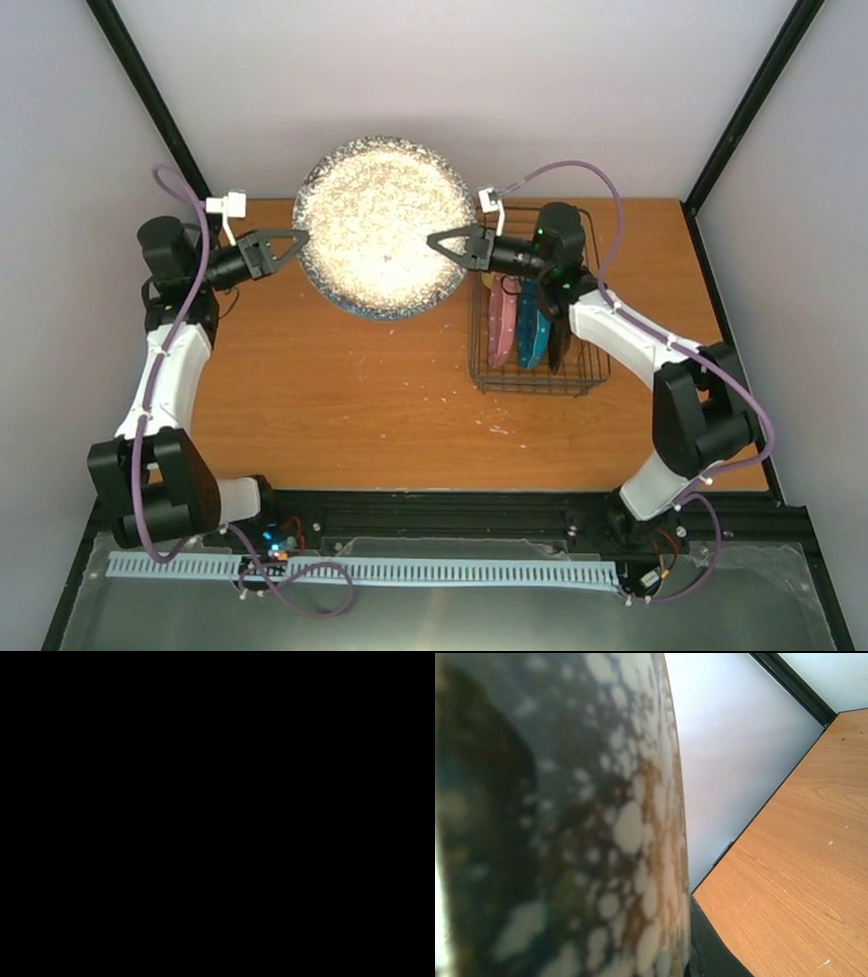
### Is the plate at (570, 821) nearer to the point the photo was taken from than the spot at (759, 884)?
Yes.

### Please report the distance between the lens and the spot at (655, 889). In cm, please.
6.4

### From the camera's point of view, which is nearer: the spot at (779, 923) or the spot at (712, 920)?
spot at (779, 923)

### From where this photo was taken, how far away is the spot at (741, 883)? In cm, please.
54.8

### What distance separates the spot at (729, 905) from the camera? In cm, please.
54.2

